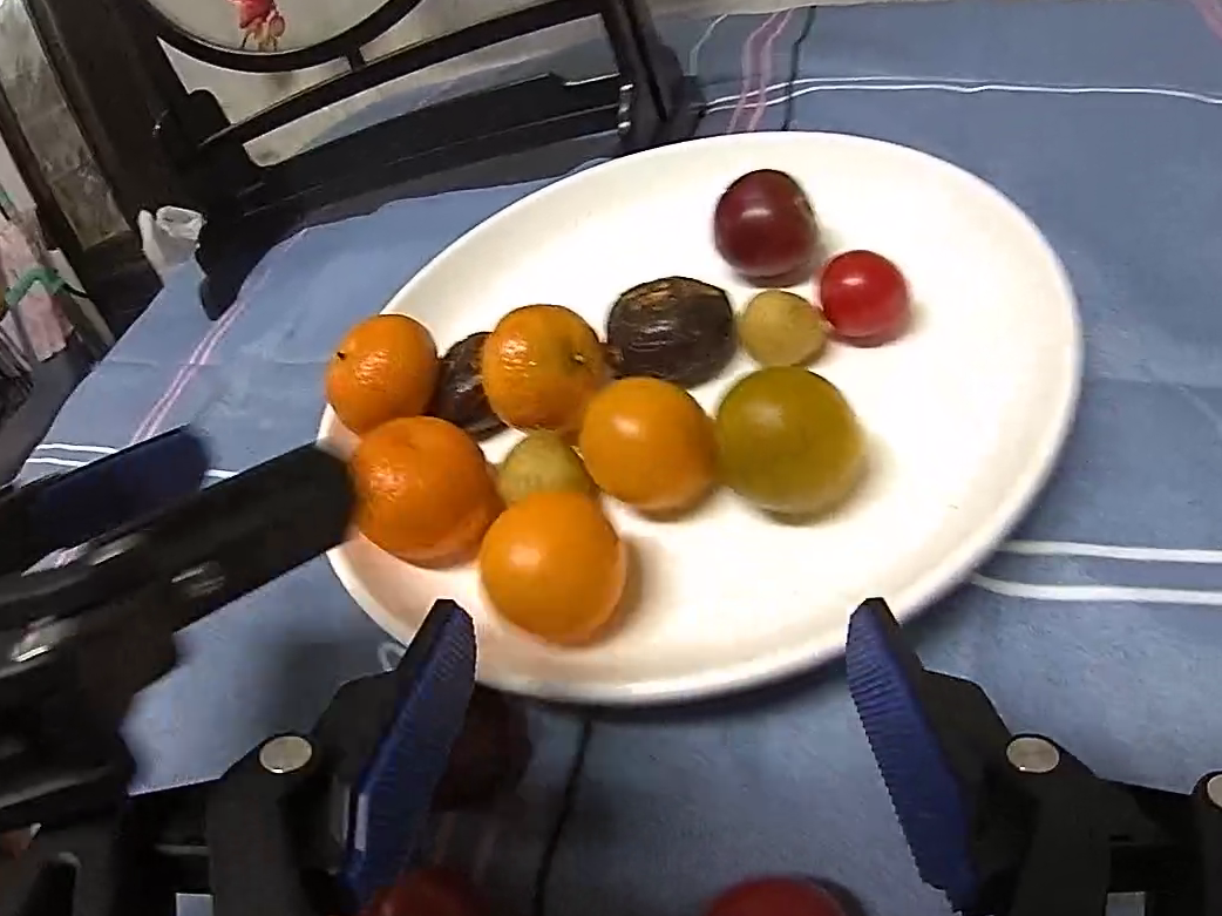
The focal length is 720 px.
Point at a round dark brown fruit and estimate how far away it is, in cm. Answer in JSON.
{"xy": [674, 331], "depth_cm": 23.0}
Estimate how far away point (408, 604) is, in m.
0.183
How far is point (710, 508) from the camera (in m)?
0.208
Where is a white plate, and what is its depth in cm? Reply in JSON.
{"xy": [968, 405], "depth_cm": 20.0}
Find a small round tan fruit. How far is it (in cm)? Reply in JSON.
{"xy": [779, 331], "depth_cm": 22.3}
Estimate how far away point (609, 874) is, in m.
0.145
